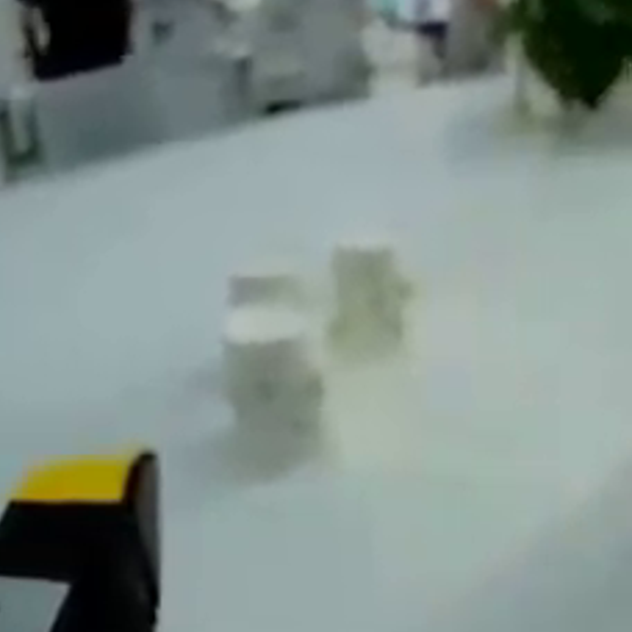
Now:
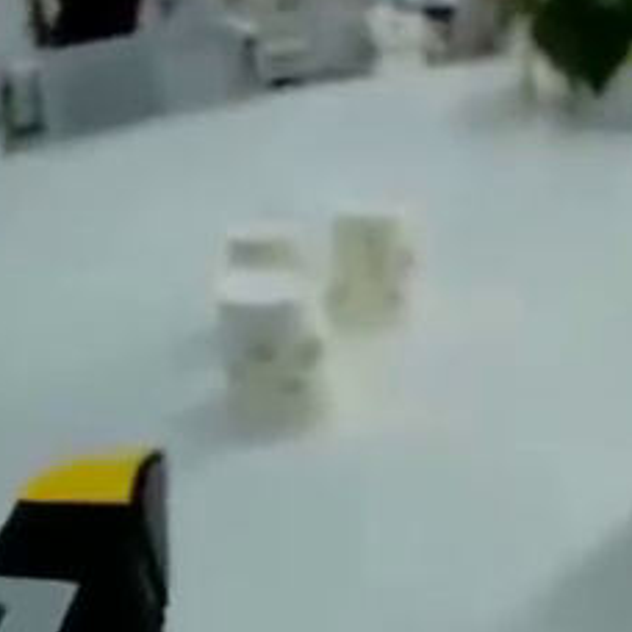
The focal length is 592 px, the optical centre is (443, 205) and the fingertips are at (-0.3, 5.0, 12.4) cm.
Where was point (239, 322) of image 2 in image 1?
[244, 361]
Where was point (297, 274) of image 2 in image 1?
[298, 309]
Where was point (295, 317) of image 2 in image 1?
[297, 353]
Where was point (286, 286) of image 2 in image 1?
[288, 322]
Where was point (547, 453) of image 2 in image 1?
[548, 475]
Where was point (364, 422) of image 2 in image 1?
[367, 450]
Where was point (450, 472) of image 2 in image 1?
[453, 499]
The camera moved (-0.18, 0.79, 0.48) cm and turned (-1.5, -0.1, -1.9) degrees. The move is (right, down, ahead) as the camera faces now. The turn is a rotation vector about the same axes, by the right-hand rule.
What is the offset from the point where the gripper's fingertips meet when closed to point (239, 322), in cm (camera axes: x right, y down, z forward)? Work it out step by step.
Match in image 1: (244, 361)
Lens distortion: too large to triangulate
Depth ≈ 28.8 cm
Right of the camera ≈ -10.5 cm
Down from the camera ≈ 6.0 cm
From the fingertips = (right, down, depth) - fingertips = (-10.5, 6.0, 28.8) - (-0.3, 5.0, 12.4) = (-10.2, 1.0, 16.4) cm
Would closing now pinch that exact spot? no
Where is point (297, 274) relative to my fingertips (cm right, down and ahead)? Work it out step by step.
Match in image 1: (298, 309)
Lens distortion: too large to triangulate
Depth ≈ 32.4 cm
Right of the camera ≈ -8.2 cm
Down from the camera ≈ 3.8 cm
From the fingertips = (right, down, depth) - fingertips = (-8.2, 3.8, 32.4) - (-0.3, 5.0, 12.4) = (-7.9, -1.2, 20.0) cm
Would closing now pinch that exact spot? no
